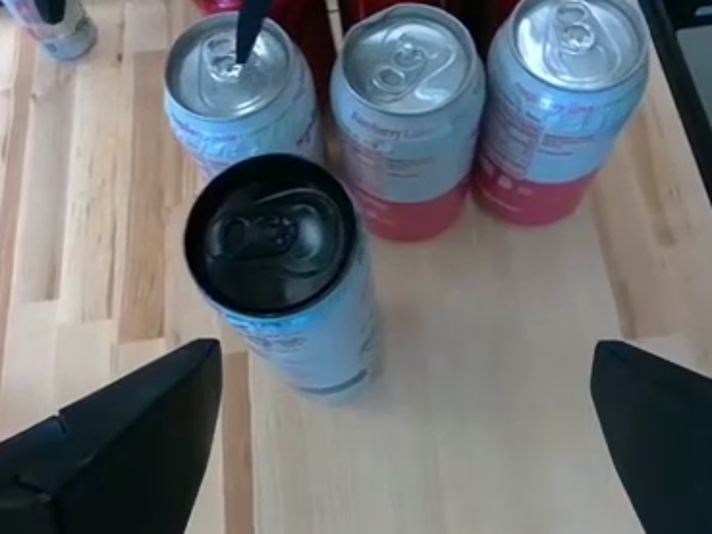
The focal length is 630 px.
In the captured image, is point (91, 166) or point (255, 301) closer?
point (255, 301)

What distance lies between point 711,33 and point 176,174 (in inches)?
61.42

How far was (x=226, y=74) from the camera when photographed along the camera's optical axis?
25.4 cm

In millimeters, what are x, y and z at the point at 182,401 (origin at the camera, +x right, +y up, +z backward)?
(-24, -19, -87)

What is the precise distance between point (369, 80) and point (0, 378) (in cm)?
41.4

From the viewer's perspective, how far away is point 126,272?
20.47 inches

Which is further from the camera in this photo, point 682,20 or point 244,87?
point 682,20

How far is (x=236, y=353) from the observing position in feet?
1.600

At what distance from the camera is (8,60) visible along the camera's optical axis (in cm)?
61.2

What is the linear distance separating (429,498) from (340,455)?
0.157 feet

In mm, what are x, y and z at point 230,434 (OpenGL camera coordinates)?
(-94, -125, -467)

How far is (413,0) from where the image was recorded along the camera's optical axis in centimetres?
28.0

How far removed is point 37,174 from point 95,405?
55.6 cm

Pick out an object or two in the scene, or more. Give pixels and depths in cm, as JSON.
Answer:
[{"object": "black-topped can", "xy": [280, 267], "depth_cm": 18.5}]

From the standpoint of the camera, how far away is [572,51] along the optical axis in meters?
0.244

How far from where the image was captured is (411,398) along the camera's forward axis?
321 mm

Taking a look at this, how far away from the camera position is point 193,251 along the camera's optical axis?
18.9 centimetres

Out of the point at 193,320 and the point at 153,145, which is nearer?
the point at 193,320
